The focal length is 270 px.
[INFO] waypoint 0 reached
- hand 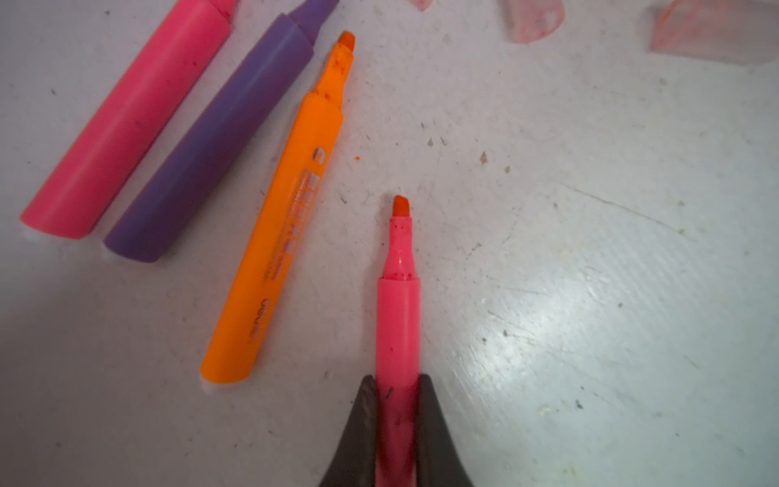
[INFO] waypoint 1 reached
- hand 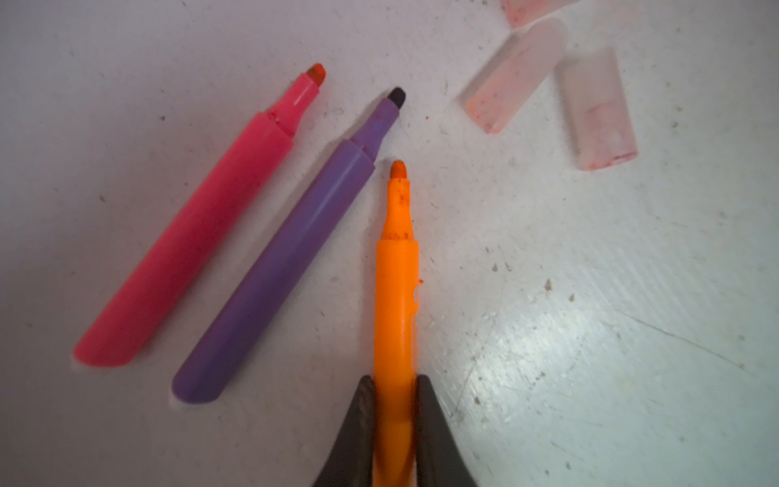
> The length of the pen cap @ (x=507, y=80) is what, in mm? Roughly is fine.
51
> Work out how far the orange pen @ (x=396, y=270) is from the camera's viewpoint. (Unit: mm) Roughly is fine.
86
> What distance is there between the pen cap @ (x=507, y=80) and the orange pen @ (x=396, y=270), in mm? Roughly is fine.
73
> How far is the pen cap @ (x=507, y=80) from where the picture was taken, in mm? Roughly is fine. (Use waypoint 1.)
95
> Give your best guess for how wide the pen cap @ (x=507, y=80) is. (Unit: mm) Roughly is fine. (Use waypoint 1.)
15
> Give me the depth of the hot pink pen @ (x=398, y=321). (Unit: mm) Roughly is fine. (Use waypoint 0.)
88
